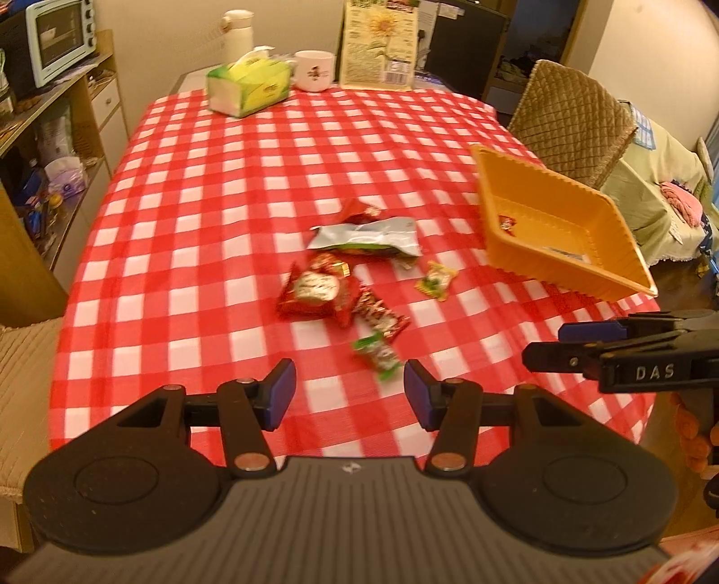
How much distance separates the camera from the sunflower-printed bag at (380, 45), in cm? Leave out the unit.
63.7
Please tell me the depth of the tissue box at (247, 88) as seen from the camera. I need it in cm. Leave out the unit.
48.7
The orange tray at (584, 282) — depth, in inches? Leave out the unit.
13.4
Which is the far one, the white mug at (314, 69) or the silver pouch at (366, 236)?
white mug
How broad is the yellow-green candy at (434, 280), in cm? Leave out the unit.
2.8
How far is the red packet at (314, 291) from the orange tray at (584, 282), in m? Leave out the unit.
0.325
